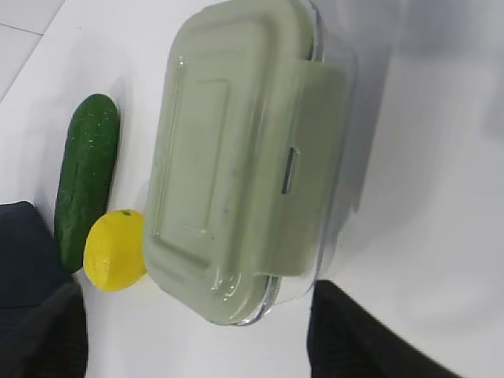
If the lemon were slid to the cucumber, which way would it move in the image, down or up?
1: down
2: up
2
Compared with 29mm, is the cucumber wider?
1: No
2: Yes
2
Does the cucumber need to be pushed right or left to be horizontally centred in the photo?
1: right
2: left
1
